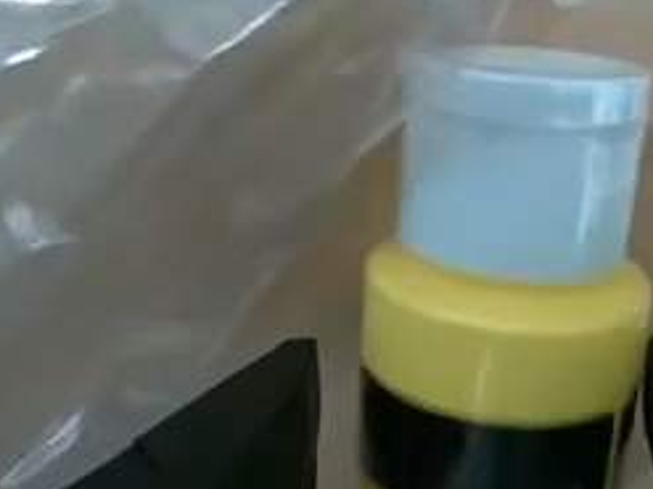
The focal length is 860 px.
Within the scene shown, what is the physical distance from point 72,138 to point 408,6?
0.144ft

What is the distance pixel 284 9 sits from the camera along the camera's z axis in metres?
0.102

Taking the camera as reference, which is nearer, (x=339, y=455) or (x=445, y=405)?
(x=445, y=405)

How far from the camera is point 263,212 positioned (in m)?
0.111

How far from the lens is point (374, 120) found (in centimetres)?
10.7

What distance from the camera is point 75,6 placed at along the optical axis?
10.3cm

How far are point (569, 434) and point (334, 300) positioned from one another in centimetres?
4.0

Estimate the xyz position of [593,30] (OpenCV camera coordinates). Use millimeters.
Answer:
(34, -27, 106)

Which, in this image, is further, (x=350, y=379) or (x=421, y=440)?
(x=350, y=379)

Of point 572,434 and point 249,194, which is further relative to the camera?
point 249,194

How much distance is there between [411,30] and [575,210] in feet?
0.104

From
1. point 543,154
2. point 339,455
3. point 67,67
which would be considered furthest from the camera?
point 339,455

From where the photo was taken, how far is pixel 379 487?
96 millimetres

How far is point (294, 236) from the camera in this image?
0.113 meters

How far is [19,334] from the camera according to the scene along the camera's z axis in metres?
0.115

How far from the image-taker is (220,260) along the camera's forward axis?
0.371 feet

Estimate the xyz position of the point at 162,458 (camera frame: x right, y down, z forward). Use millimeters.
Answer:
(-13, 18, 74)

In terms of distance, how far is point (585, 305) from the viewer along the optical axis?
87 millimetres

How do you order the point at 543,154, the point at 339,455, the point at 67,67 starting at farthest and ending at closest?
the point at 339,455 > the point at 67,67 > the point at 543,154

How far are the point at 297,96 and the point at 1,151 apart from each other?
1.45 inches

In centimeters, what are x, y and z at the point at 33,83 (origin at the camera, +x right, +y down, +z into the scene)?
(-3.5, -1.9, 10.6)

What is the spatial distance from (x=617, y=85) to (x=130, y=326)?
68 mm

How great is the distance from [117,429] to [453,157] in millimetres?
62
